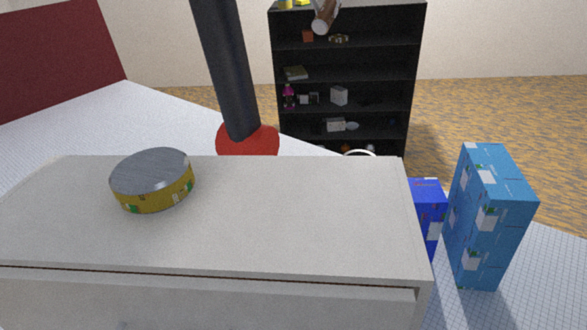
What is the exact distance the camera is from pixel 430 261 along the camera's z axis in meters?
0.640

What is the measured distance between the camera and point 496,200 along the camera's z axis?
465 mm

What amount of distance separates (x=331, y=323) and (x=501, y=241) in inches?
14.21

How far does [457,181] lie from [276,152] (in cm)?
40.6

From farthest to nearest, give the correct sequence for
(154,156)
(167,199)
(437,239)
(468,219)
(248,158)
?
(437,239), (468,219), (248,158), (154,156), (167,199)

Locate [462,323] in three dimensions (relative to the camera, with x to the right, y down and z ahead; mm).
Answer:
(279, 263, 543)

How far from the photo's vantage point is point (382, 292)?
26.8 centimetres

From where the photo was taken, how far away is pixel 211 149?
103.3 cm

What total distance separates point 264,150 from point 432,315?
0.464 metres

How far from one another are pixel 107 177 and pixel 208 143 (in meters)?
0.668

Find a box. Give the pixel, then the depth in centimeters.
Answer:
(485, 215), 48.4 centimeters

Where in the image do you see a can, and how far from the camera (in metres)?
(324, 17), 0.967 metres

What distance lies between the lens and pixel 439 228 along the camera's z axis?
0.584 meters

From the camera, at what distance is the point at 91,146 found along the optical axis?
1.100 metres

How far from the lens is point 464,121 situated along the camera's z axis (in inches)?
102.67

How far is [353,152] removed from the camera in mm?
884

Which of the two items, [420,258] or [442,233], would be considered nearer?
[420,258]

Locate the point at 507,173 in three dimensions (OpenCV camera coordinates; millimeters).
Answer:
(330, 14, 507)

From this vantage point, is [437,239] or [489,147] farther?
[437,239]
